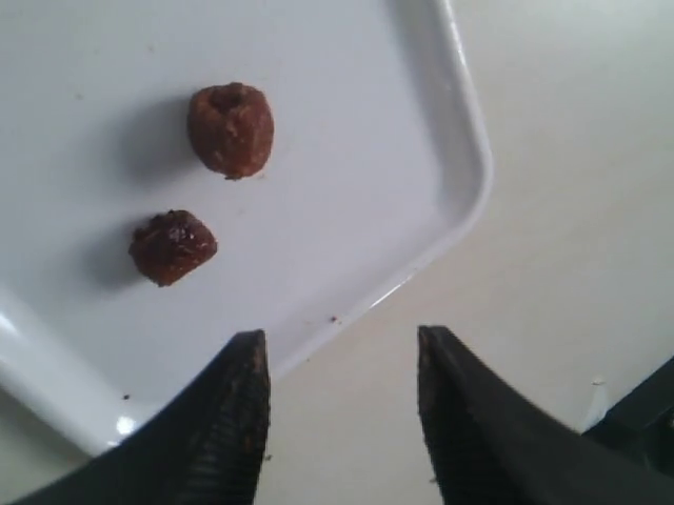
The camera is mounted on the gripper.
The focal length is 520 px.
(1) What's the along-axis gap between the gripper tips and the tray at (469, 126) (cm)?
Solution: 11.8cm
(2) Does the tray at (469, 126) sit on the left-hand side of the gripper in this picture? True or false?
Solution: False
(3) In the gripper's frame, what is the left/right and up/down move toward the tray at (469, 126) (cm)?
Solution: Right by 5.4cm, up by 3.6cm
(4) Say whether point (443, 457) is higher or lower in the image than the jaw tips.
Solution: Lower
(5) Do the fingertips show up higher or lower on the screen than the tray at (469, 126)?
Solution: Lower
